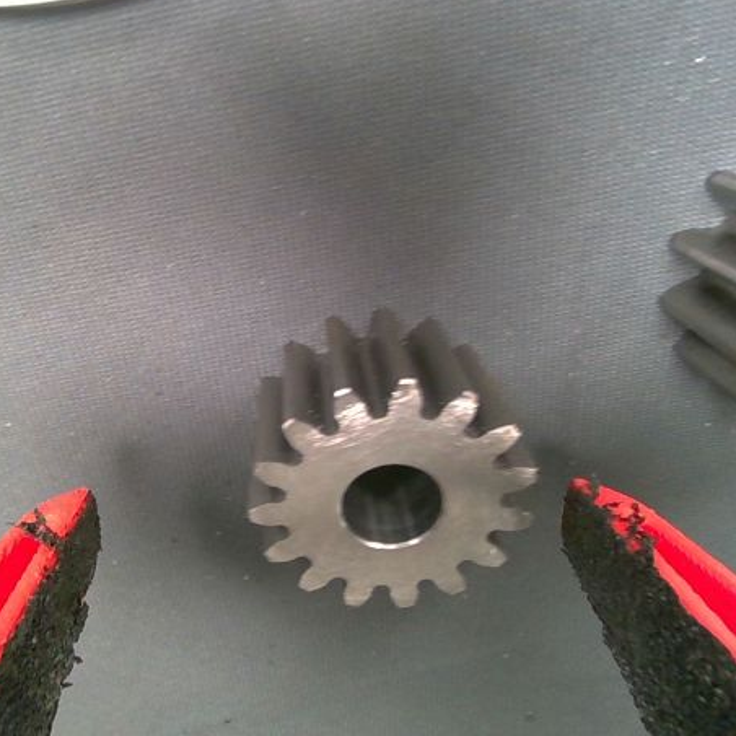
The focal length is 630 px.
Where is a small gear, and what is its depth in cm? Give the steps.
Pixel: (386, 460)
Opposite edges: (256, 447), (535, 472)
Size in pixels = √((535 - 256)² + (472 - 447)²) = 280 px
True size ≈ 4.0 cm
Distance = focal length · true size / size in pixels = 630 · 4.0 / 280 = 9.0 cm
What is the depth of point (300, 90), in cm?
9.0
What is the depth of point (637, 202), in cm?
9.7
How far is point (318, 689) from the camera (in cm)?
15.0
